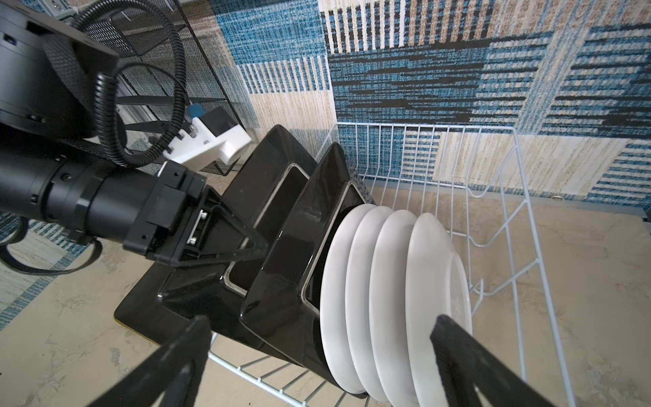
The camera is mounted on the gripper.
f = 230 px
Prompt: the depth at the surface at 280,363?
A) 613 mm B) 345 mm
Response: B

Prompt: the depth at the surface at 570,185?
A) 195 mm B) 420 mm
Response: B

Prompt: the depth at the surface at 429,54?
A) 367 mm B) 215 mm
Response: A

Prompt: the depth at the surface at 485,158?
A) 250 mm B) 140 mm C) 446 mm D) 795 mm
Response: C

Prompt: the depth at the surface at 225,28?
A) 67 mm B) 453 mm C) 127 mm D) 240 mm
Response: B

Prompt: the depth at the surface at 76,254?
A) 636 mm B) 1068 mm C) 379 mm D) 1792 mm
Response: A

